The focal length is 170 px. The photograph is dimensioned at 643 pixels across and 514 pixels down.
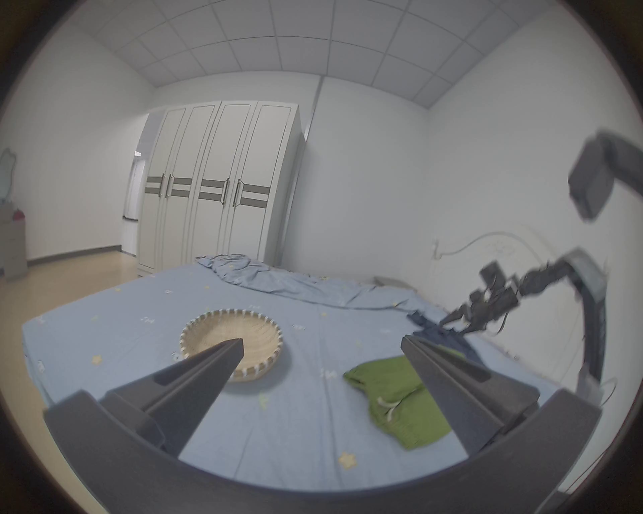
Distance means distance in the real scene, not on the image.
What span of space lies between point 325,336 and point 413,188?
80.04 inches

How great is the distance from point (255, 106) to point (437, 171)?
6.464 feet

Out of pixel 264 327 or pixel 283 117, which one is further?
pixel 283 117

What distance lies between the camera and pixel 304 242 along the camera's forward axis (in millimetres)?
1947

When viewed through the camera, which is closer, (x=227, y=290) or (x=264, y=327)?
(x=264, y=327)

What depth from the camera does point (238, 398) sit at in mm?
290

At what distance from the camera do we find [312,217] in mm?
1912

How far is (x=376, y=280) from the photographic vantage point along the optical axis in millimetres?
1925

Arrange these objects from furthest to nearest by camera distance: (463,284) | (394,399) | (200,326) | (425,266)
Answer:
(425,266), (463,284), (200,326), (394,399)

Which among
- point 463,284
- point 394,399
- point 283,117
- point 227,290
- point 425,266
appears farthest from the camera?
point 425,266

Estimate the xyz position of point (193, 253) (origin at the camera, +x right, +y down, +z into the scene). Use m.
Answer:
(-1.206, -0.024, 1.410)

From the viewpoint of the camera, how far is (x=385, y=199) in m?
1.913

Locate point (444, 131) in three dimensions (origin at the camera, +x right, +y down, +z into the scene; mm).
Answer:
(1371, -1390, 1415)

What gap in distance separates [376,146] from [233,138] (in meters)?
1.568

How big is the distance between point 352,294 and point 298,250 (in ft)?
3.532

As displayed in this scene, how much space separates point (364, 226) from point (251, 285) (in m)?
1.441

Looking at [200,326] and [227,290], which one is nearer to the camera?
[200,326]

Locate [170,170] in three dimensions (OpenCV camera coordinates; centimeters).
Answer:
(-149.6, -84.4, 126.8)

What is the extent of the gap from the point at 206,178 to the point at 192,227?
0.468 m

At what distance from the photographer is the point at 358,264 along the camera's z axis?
200.3 cm

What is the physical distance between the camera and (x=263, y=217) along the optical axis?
140.0 centimetres

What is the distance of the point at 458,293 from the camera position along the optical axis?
1.078 m

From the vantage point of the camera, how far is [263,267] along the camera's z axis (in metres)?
1.169
